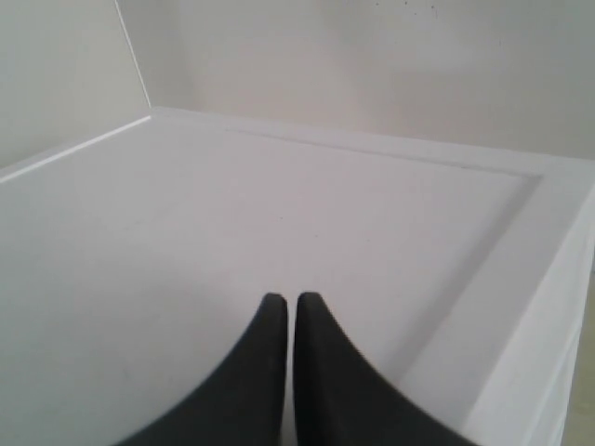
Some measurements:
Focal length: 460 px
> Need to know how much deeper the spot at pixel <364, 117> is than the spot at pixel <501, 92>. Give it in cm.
12.9
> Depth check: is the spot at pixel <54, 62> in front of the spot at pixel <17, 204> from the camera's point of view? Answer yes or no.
no
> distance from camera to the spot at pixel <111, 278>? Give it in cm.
18.8
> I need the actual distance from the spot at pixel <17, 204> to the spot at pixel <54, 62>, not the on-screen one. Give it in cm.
62.3
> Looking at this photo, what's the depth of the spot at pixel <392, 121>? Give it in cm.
52.9
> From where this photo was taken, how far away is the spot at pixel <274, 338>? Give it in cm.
9.1
